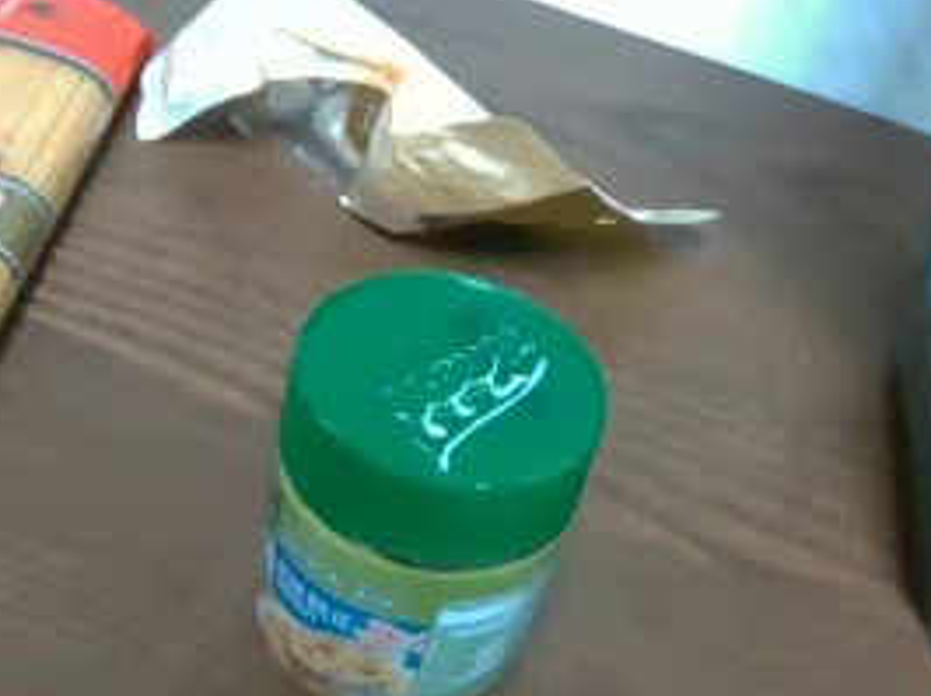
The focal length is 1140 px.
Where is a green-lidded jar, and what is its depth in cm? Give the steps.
Pixel: (446, 389)
Endpoints: (280, 459), (565, 531)
Apparent span = sqrt((565 - 280)^2 + (531 - 459)^2) = 294 px
Physical span ≈ 5.9 cm
Depth = focal length * physical span / apparent span = 1140 * 5.9 / 294 = 22.9 cm
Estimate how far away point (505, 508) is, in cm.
21.6
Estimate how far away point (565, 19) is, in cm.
59.9
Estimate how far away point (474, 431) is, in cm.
22.1
